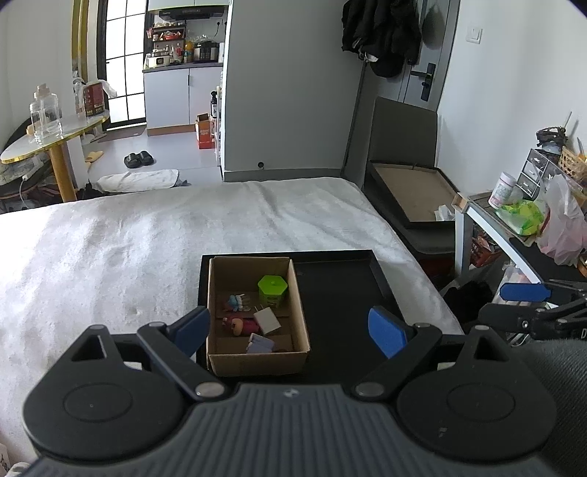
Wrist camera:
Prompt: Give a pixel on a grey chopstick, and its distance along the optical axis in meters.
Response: I can't answer that: there isn't a grey chopstick in the photo.

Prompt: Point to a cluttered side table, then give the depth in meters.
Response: (503,240), 0.434 m

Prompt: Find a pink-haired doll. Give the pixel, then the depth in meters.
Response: This photo doesn't show any pink-haired doll.

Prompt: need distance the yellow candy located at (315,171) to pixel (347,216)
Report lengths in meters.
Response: I don't see any yellow candy in this image.

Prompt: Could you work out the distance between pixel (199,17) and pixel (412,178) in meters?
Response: Looks like 2.756 m.

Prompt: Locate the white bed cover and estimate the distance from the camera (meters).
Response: (165,239), 0.651 m

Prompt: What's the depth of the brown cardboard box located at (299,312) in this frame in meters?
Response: The camera is 0.426 m from the brown cardboard box located at (299,312).

